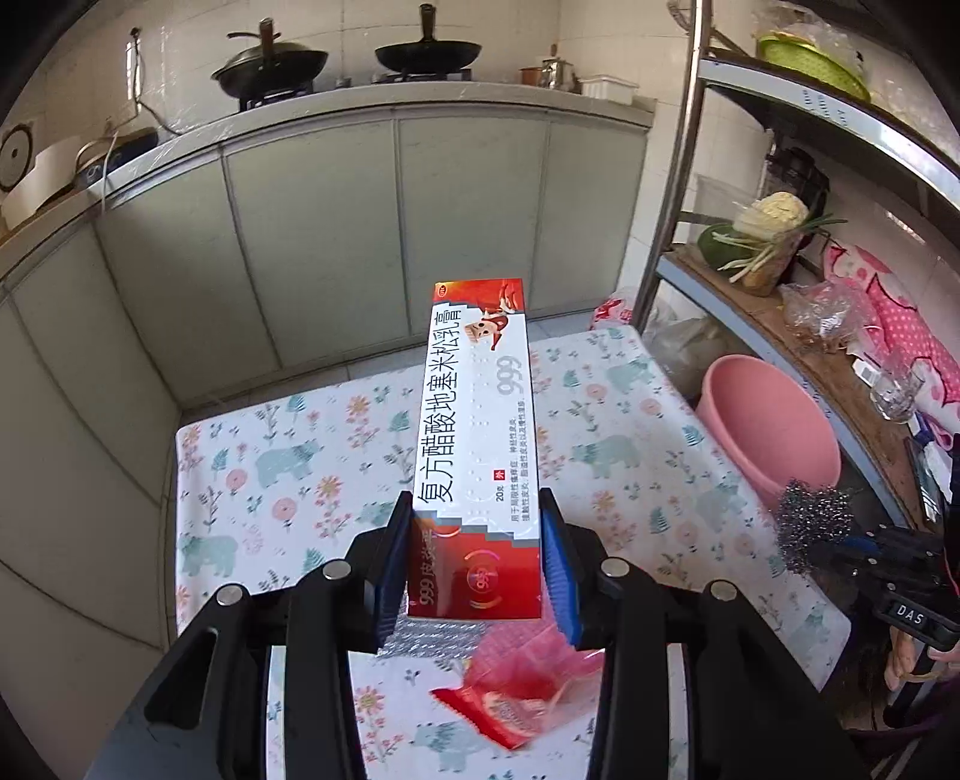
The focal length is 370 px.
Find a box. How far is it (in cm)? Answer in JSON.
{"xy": [474, 545], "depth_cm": 10.3}
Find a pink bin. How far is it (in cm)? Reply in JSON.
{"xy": [771, 429], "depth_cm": 42.0}
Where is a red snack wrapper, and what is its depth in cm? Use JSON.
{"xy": [528, 683], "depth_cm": 16.8}
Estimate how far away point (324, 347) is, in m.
0.98
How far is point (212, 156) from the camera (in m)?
0.49
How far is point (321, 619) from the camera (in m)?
0.06
